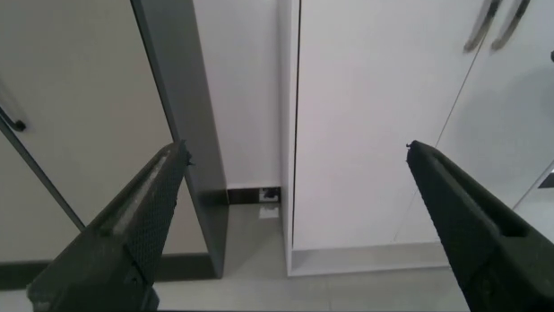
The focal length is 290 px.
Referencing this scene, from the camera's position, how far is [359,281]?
2.347 feet

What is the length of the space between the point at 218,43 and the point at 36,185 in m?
0.41

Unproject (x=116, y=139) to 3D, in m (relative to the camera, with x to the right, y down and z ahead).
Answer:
(-0.243, -0.025, 0.442)

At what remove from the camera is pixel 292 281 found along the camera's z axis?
2.342 ft

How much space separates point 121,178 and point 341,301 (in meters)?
0.55

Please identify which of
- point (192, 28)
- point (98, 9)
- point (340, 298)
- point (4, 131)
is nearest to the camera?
point (98, 9)

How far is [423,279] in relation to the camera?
2.359 ft

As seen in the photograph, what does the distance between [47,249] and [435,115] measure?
77.7 centimetres

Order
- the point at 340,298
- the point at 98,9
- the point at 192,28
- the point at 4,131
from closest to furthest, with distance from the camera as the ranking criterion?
the point at 98,9, the point at 4,131, the point at 192,28, the point at 340,298

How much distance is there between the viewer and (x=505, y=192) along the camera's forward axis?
0.57 meters

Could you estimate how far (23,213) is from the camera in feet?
1.74

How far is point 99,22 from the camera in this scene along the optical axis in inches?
13.28

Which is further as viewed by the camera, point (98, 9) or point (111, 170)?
point (111, 170)

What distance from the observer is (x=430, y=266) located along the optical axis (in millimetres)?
739

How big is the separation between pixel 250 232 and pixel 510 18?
69.6 cm

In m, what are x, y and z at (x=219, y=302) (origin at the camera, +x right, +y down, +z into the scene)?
(-0.135, 0.343, 0.675)

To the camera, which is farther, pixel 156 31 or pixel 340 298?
pixel 340 298

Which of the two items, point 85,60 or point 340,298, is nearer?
point 85,60

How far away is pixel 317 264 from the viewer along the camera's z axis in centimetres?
73.0

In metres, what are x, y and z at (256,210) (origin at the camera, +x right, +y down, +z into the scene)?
(-0.060, 0.162, 0.870)

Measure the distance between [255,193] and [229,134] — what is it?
220 millimetres

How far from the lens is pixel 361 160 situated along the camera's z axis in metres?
0.50

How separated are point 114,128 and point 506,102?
0.58 meters
